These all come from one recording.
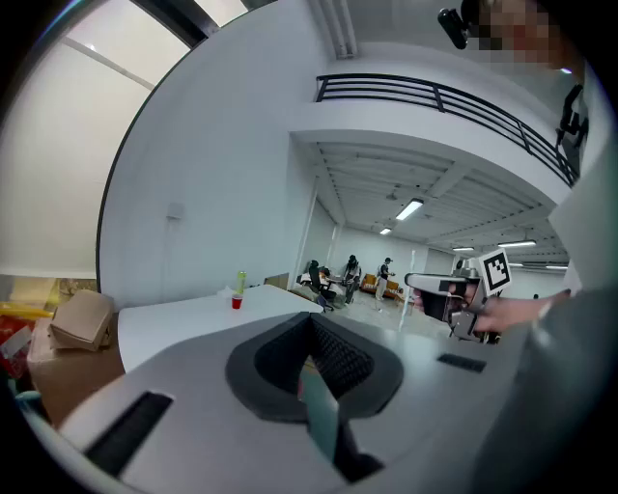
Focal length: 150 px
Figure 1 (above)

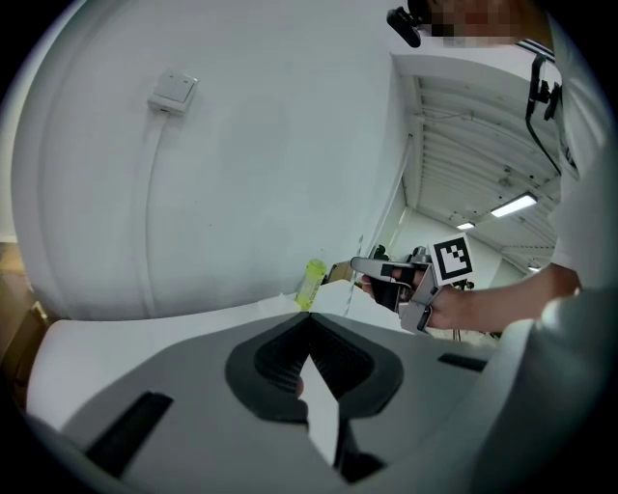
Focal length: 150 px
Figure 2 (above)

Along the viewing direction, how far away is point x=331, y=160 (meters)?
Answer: 0.59m.
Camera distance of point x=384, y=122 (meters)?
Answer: 0.78m.
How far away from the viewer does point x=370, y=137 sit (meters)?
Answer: 0.73m.
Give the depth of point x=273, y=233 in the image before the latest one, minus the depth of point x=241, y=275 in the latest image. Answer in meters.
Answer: 1.08m.
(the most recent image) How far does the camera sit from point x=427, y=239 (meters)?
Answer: 4.04m.
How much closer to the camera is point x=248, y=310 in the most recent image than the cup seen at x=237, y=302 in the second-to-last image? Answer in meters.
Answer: 0.38m.
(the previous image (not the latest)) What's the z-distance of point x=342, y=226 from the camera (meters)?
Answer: 5.40m.
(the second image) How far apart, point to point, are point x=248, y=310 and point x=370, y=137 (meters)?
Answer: 1.07m.
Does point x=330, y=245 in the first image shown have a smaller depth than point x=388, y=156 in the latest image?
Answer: No.
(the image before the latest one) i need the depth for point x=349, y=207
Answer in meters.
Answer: 4.28m.
